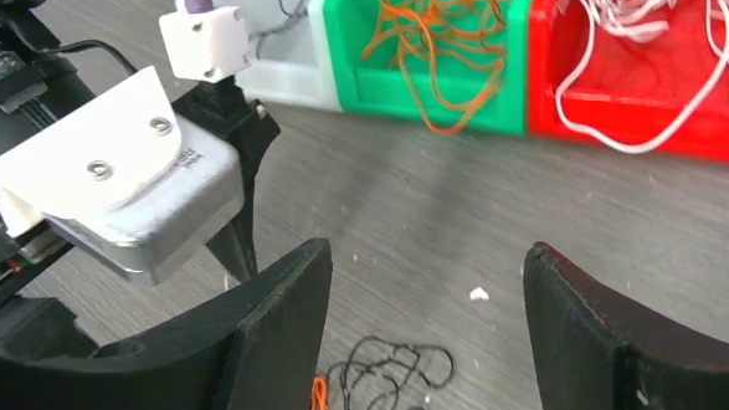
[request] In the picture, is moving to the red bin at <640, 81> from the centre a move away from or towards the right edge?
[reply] Towards
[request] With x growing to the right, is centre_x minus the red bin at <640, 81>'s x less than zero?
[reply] Yes
